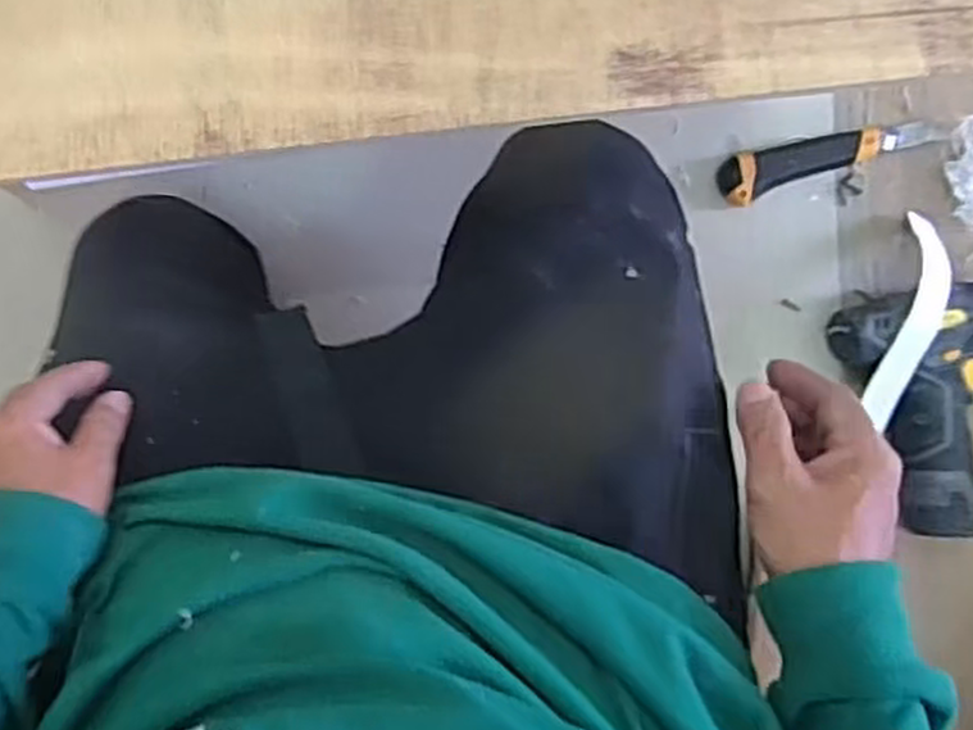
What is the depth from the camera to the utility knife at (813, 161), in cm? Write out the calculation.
Opposite edges: (721, 197), (937, 126)
Actual span across the line of sight ≈ 19.2 cm
Apparent span = sqrt((937 - 721)^2 + (197 - 126)^2) = 227 px
Focal length ≈ 940 px
Depth = focal length * actual span / apparent span = 940 * 19.2 / 227 = 79.5 cm
